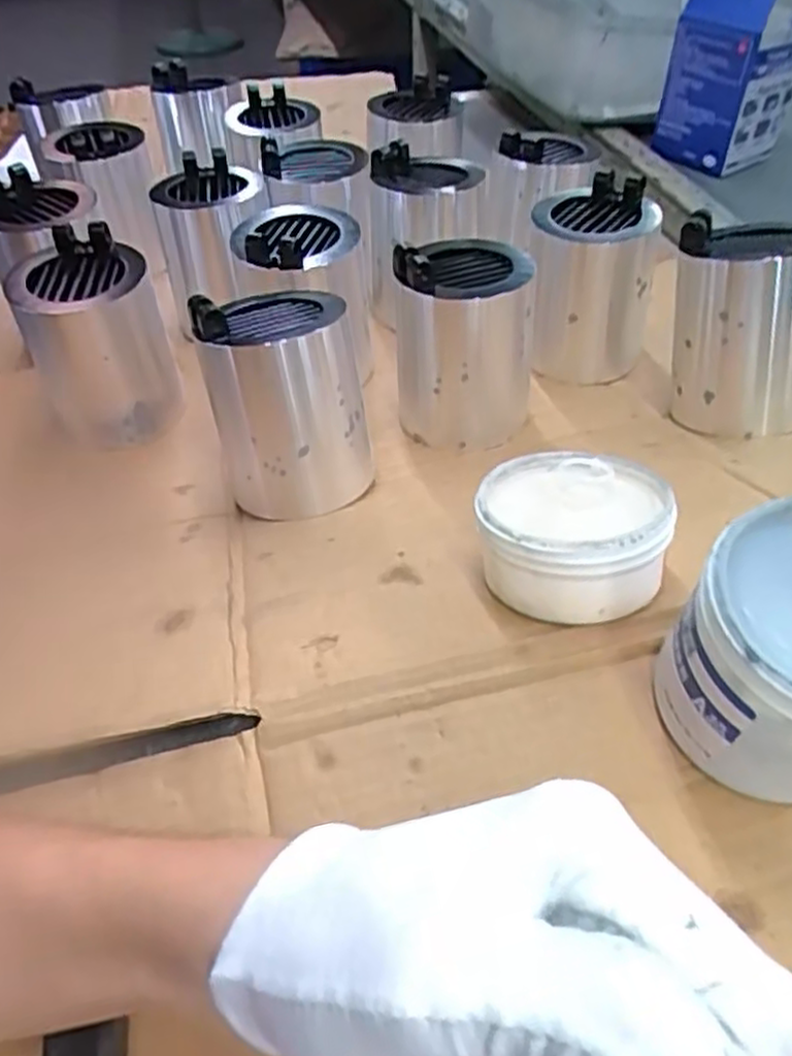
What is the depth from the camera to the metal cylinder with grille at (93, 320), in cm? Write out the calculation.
Edge pixels: (55, 227), (140, 441)
True size across the line of sight ≈ 15.6 cm
Size in pixels = sqrt((140 - 55)^2 + (441 - 227)^2) = 230 px
Focal length ≈ 750 px
Depth = focal length * true size / size in pixels = 750 * 15.6 / 230 = 50.9 cm
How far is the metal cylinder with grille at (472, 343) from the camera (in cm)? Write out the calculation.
Edge pixels: (463, 239), (463, 448)
True size across the line of sight ≈ 13.8 cm
Size in pixels = 448 - 239 = 209 px
Depth = focal length * true size / size in pixels = 750 * 13.8 / 209 = 49.5 cm
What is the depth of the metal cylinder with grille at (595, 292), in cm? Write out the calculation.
Edge pixels: (600, 171), (585, 386)
True size across the line of sight ≈ 15.5 cm
Size in pixels = sqrt((600 - 585)^2 + (386 - 171)^2) = 216 px
Depth = focal length * true size / size in pixels = 750 * 15.5 / 216 = 53.8 cm
